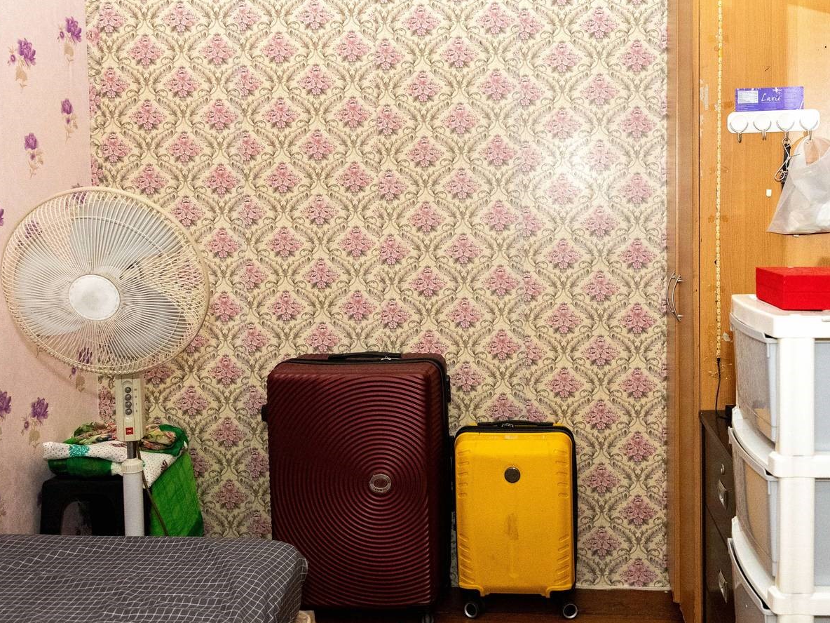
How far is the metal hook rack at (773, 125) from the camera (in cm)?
231.6
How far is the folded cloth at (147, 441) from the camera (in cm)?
293.2
